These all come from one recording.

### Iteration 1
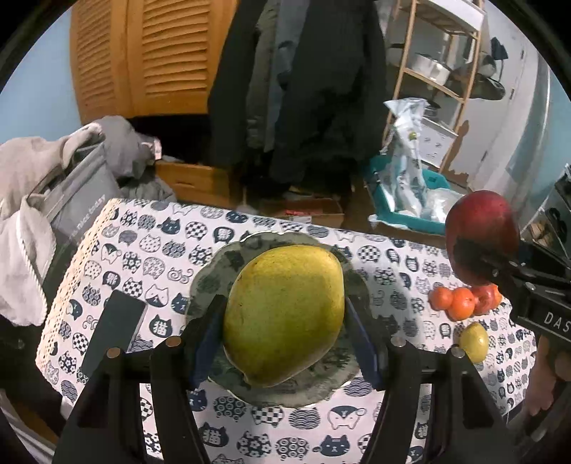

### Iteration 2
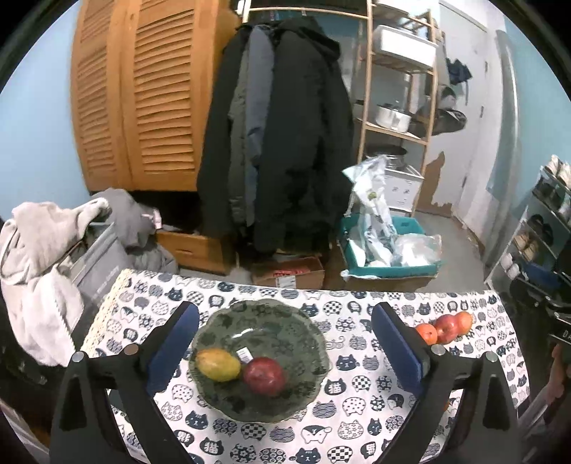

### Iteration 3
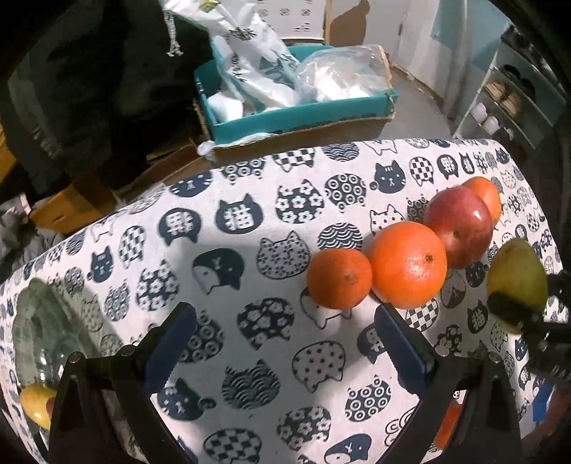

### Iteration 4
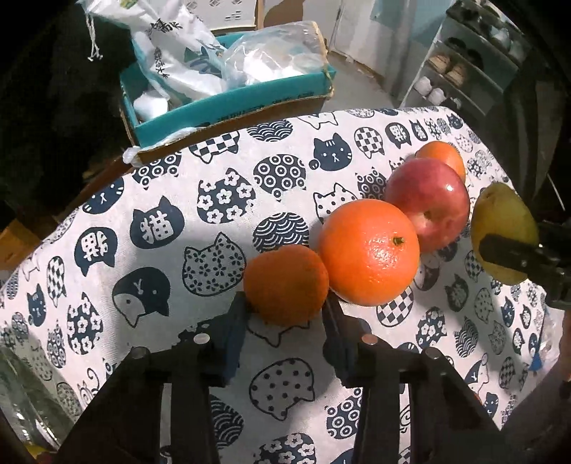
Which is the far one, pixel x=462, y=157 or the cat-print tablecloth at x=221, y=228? Pixel x=462, y=157.
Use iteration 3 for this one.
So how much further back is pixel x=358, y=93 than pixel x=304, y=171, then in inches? 5.2 inches.
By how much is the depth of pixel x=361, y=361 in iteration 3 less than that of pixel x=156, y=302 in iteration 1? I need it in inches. 5.8 inches.
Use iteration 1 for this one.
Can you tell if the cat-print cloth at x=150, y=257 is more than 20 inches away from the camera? Nope.
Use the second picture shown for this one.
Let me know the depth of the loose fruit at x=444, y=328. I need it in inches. 14.3 inches.
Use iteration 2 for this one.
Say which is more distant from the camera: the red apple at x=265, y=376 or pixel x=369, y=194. Pixel x=369, y=194.
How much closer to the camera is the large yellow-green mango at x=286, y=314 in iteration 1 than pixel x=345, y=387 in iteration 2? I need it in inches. 8.8 inches.
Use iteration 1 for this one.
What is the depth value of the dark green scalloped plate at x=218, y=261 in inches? 13.2 inches.
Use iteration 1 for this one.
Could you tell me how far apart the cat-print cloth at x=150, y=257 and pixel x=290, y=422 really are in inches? 13.1 inches.
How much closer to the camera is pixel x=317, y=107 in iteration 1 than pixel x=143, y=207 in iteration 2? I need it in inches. 16.5 inches.
